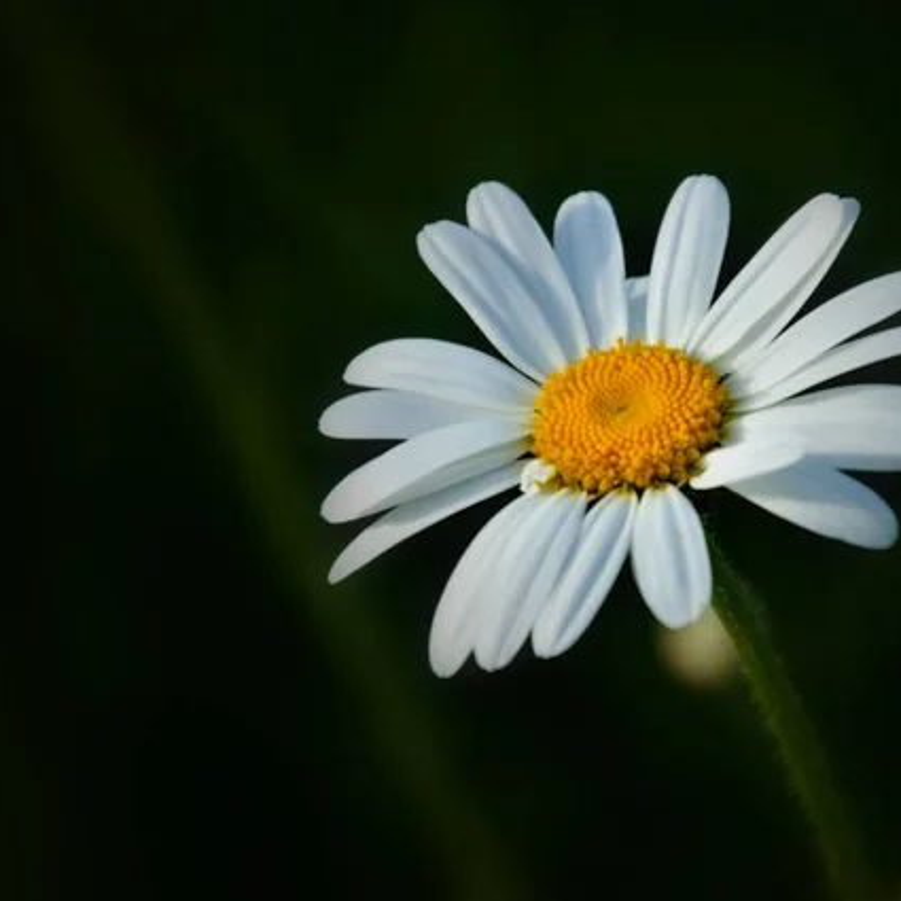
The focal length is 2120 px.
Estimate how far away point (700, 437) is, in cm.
15.1
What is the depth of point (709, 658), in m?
0.193
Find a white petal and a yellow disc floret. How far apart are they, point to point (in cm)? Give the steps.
White petal: pixel (853, 359), depth ≈ 14.8 cm
Yellow disc floret: pixel (628, 418), depth ≈ 15.2 cm
Offset in the image plane ≈ 1.6 cm
Depth offset = 15.2 - 14.8 = 0.4 cm
Distance = √(offset in the image plane² + depth offset²) = √(1.6² + 0.4²) = 1.6 cm
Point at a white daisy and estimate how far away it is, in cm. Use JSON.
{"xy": [624, 412], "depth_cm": 15.3}
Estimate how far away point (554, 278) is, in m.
0.166
